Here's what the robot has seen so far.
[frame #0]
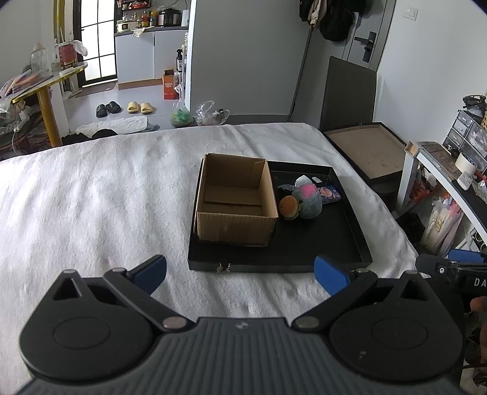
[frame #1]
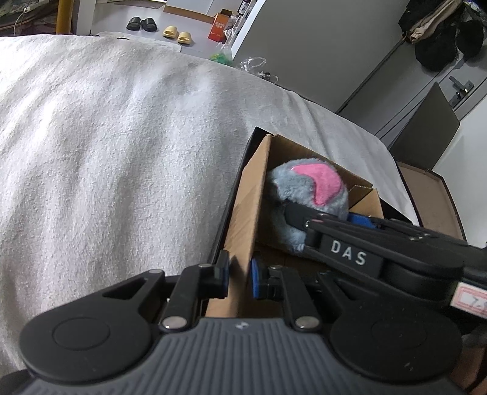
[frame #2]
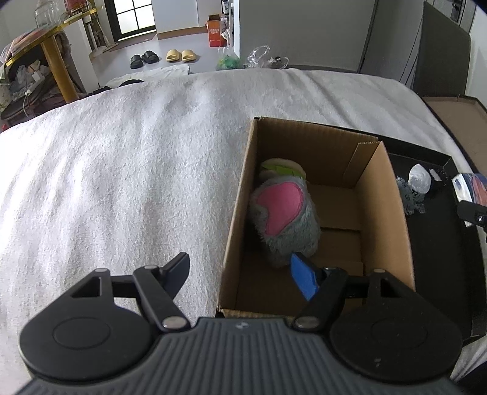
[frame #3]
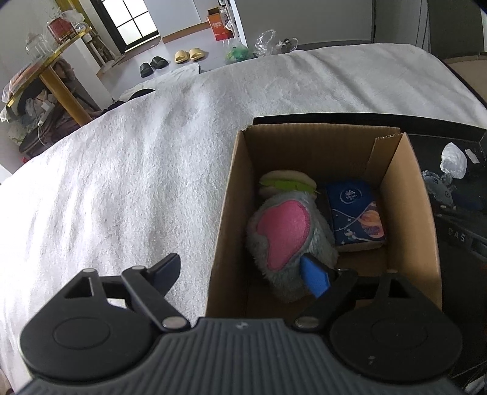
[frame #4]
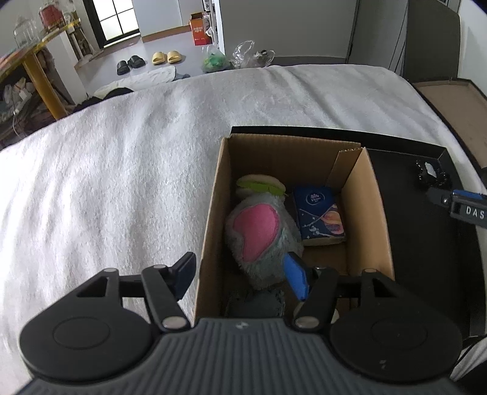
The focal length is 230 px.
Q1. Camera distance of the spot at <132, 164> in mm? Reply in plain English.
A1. The camera is 350 millimetres from the spot at <132, 164>.

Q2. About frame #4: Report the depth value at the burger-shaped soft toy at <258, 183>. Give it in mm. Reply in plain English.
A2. The depth is 246 millimetres.

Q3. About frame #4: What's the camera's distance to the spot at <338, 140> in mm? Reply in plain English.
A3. I'd estimate 326 millimetres.

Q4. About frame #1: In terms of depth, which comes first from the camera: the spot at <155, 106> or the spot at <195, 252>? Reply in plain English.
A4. Closer: the spot at <195, 252>

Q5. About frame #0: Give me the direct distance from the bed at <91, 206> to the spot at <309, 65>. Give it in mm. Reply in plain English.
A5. Straight line: 1773 millimetres.

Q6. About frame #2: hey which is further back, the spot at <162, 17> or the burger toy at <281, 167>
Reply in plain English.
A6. The spot at <162, 17> is the more distant one.

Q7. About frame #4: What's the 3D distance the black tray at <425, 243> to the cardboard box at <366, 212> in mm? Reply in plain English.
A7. 152 millimetres

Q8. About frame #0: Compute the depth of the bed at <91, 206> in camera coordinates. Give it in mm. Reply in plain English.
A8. I'd estimate 497 millimetres.

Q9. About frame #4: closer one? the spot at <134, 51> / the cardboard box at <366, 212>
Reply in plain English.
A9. The cardboard box at <366, 212> sits closer.

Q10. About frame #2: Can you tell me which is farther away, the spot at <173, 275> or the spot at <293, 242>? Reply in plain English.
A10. The spot at <293, 242> is further.

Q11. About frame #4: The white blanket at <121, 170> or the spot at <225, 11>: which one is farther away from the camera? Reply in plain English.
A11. My answer is the spot at <225, 11>.

